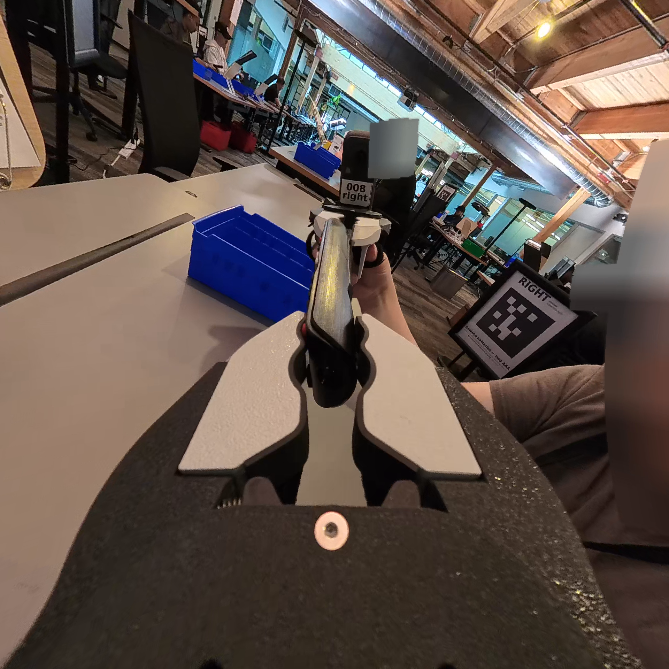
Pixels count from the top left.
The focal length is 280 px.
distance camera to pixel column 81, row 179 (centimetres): 180.7
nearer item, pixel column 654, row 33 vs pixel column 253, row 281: pixel column 253, row 281
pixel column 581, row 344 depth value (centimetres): 86.9
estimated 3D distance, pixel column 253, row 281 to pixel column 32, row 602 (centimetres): 41.5
